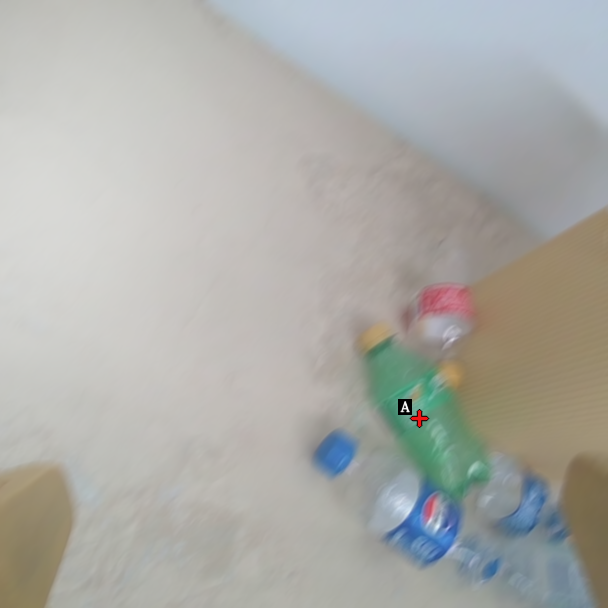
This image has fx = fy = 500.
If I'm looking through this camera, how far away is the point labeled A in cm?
41

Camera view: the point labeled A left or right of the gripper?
right

